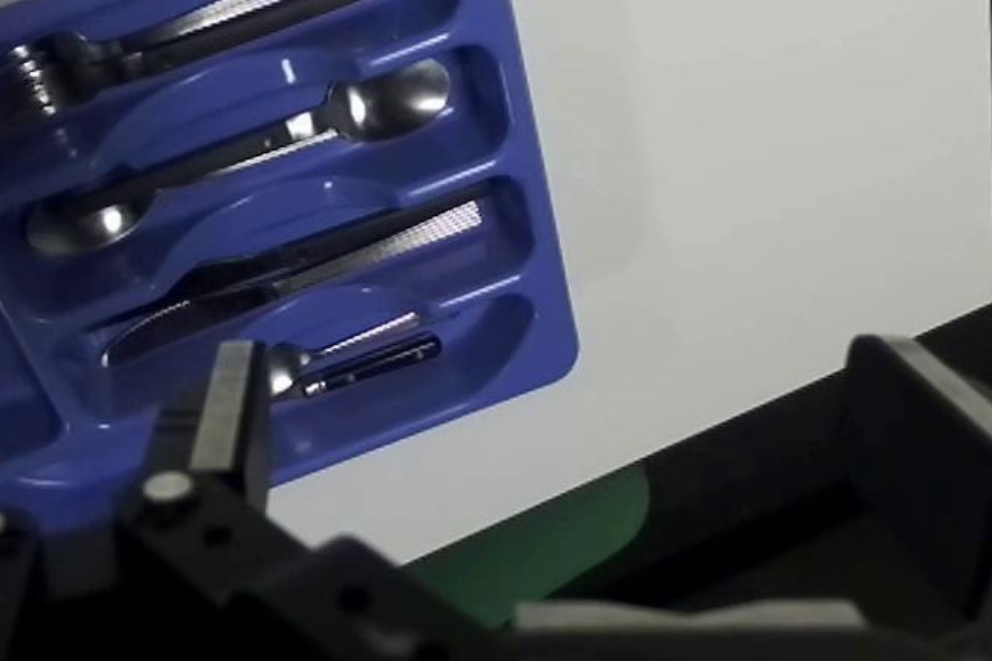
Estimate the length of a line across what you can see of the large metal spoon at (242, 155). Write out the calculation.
Physical size ≈ 20.8 cm
Endpoints: (27, 236), (449, 79)
Apparent size = √((449 - 27)² + (236 - 79)²) = 450 px
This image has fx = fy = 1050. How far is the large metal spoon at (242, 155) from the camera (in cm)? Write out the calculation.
Distance = focal length × physical size / apparent size = 1050 × 20.8 / 450 = 48.5 cm
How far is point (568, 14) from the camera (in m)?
0.506
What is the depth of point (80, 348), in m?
0.496
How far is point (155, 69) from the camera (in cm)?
46.5
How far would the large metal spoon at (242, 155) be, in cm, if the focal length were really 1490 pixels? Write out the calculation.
Distance = focal length × physical size / apparent size = 1490 × 20.8 / 450 = 68.9 cm
